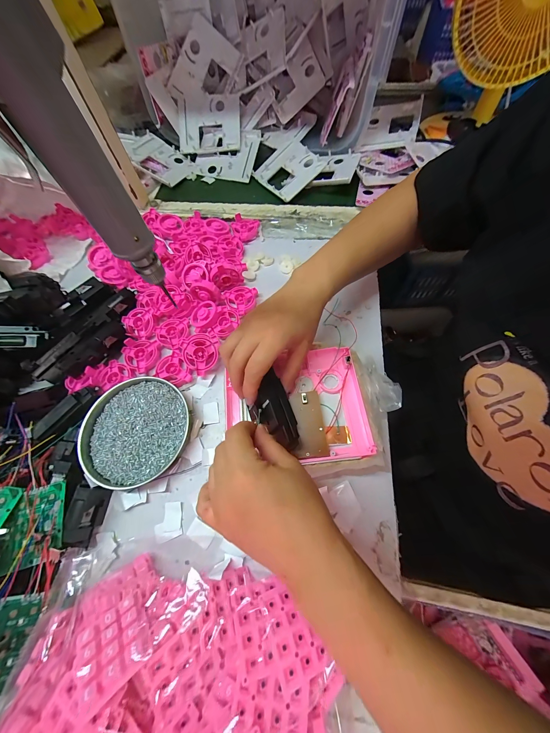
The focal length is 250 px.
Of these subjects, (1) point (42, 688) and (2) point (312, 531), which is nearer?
(2) point (312, 531)

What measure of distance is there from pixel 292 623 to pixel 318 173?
26.49 inches

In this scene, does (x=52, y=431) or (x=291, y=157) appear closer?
(x=52, y=431)

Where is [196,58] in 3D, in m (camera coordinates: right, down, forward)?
(-0.171, -0.666, 0.532)

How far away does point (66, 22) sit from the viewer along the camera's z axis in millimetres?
907

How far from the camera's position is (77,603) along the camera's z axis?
8.81 inches

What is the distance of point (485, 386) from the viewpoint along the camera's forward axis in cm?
18.9

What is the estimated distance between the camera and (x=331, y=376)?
0.316m

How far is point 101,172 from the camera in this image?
0.507 ft

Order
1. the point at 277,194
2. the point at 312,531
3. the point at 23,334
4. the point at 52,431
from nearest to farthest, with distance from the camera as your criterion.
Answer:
the point at 312,531 → the point at 52,431 → the point at 23,334 → the point at 277,194

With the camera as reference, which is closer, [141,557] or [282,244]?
[141,557]

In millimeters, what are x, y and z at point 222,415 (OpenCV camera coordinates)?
(-72, 67, 336)

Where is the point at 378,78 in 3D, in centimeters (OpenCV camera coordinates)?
(18.9, -52.6, 44.9)

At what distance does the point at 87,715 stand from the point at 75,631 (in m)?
0.064

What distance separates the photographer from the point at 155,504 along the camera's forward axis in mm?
293

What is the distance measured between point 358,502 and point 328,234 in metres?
0.444

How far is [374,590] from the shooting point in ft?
0.499

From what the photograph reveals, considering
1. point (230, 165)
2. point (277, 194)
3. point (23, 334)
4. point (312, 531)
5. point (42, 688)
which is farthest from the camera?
point (230, 165)

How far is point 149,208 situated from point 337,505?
0.622 metres

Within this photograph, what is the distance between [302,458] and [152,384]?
22.4cm

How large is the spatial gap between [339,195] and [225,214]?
9.38 inches

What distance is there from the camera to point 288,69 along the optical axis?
510 mm

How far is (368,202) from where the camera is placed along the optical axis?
1.497 feet
